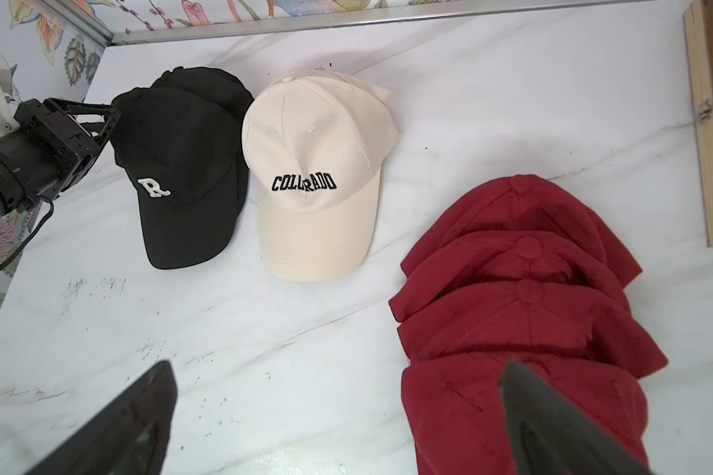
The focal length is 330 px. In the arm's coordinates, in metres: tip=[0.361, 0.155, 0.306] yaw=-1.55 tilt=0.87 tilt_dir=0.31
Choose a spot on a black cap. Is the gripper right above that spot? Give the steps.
Black cap: at (177, 135)
Where the gripper would land: (419, 346)
Offset right in the picture ≈ -0.269 m
Offset up in the picture ≈ 0.220 m
Picture right, in the arm's axes = (cos(yaw), sin(yaw)) = (cos(-1.55), sin(-1.55)) = (0.021, -1.000)
Picture up, in the arm's axes = (-sin(yaw), cos(yaw)) = (1.000, 0.021)
Move = offset right * picture right + offset up * picture up = -0.269 * (0.021, -1.000) + 0.220 * (1.000, 0.021) = (0.214, 0.274) m
Target = tip + move = (0.361, 0.155) + (0.214, 0.274) = (0.575, 0.429) m
Distance to move = sqrt(0.214^2 + 0.274^2) = 0.348 m
Lined up (within 0.02 m)? 0.348 >= 0.02, so no
